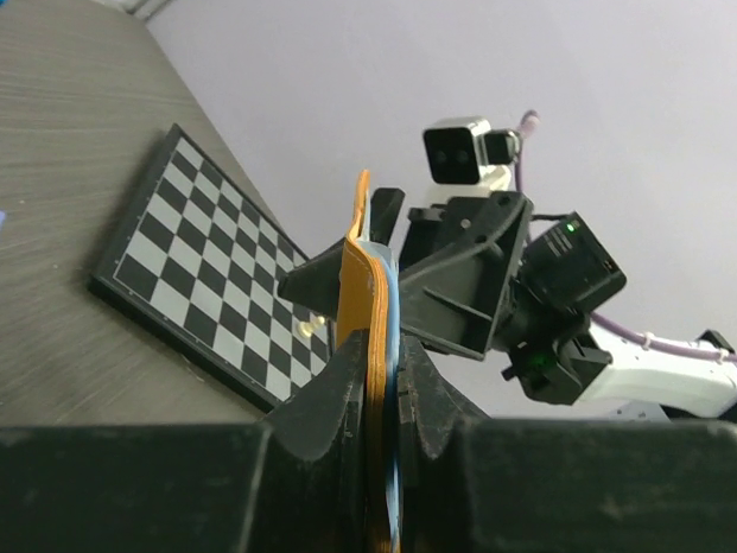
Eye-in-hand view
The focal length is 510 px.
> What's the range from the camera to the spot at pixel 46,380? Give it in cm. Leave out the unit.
34.3
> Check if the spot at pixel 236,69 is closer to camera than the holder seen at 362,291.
No.
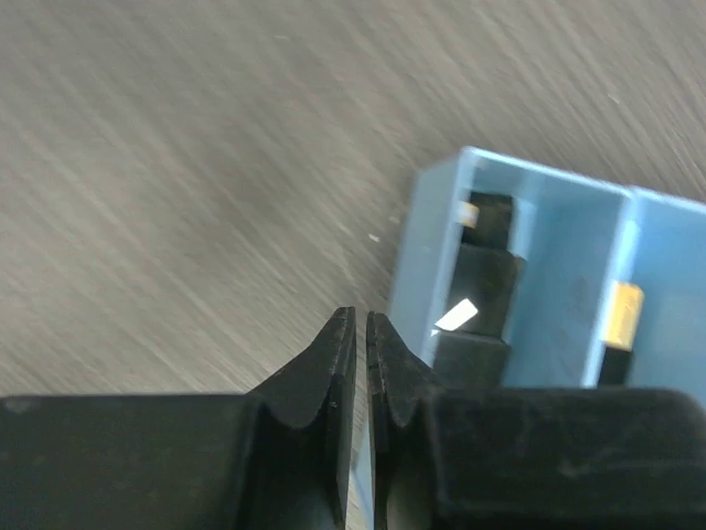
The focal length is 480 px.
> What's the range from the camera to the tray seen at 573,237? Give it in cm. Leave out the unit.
21.8
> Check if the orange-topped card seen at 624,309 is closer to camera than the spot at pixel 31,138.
No.
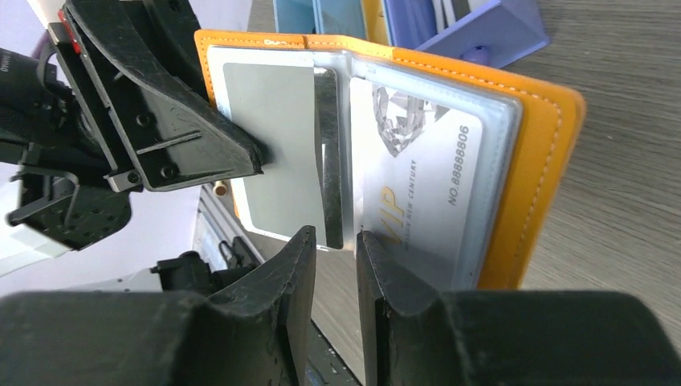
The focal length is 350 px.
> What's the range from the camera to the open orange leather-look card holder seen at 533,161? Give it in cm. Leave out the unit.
8.9
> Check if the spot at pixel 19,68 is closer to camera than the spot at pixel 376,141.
No.
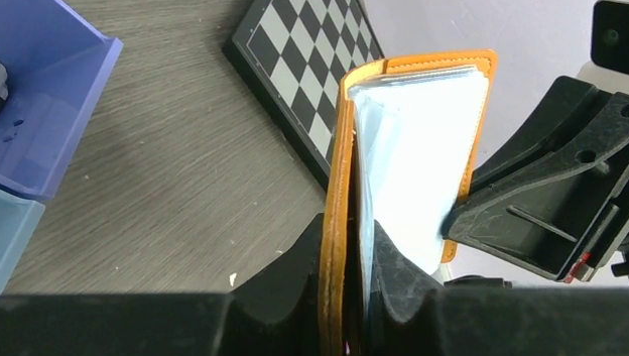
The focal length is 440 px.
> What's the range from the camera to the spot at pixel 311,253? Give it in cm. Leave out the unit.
10.4
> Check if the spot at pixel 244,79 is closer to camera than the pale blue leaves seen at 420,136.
No.
